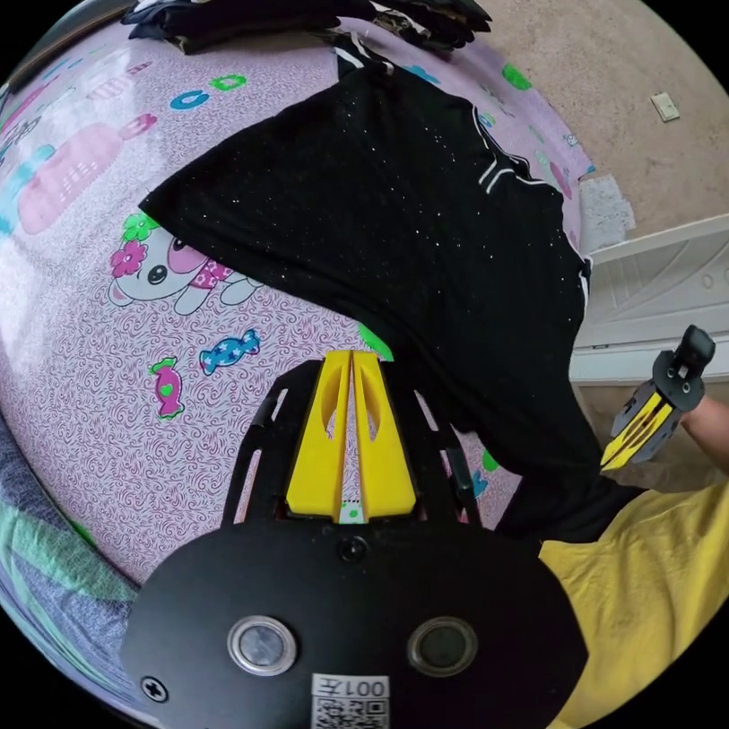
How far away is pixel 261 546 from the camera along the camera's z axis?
0.046 m

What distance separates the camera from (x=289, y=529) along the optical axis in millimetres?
50

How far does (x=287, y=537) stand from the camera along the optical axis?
0.049m

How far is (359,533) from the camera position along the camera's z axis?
5.1 centimetres

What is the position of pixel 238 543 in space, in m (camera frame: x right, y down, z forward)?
(-0.029, 0.042, 0.046)

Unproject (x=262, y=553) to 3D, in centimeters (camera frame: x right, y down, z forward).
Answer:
(-2.3, 4.3, 4.5)

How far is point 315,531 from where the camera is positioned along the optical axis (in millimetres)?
50

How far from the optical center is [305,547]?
4.7 centimetres

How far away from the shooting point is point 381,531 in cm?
5.1

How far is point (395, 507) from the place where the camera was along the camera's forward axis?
0.063 metres

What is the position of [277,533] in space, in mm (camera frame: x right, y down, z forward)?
(-20, 40, 49)

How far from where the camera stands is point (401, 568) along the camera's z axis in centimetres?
4.4
